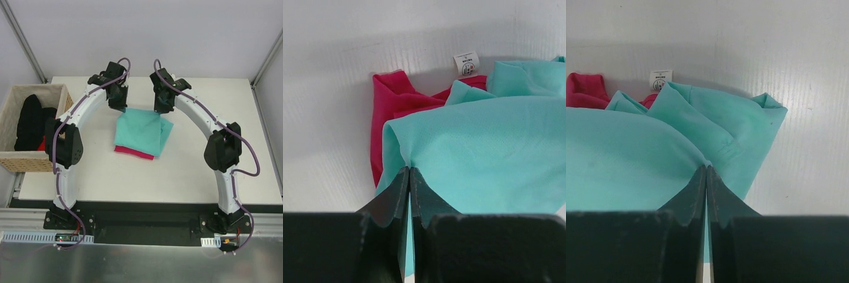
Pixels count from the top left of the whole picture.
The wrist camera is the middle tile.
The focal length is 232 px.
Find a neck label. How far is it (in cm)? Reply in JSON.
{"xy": [467, 62], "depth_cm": 24.9}
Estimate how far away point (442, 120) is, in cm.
14.9
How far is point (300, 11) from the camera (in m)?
0.212
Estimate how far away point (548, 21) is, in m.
0.253
